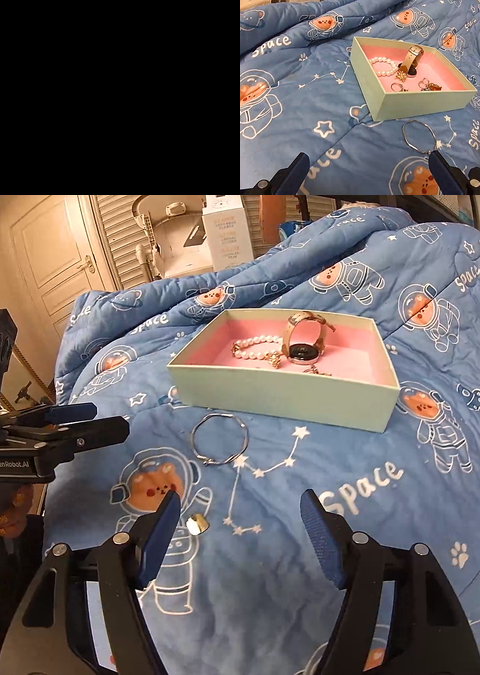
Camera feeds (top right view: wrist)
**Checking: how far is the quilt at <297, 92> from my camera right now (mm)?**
185 millimeters

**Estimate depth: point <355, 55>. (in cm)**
24.0 centimeters

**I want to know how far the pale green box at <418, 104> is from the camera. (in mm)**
182 millimeters

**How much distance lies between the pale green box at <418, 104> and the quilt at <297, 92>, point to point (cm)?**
16.0 centimeters

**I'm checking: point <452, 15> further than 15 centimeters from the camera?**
Yes

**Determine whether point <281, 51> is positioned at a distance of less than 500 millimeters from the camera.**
Yes

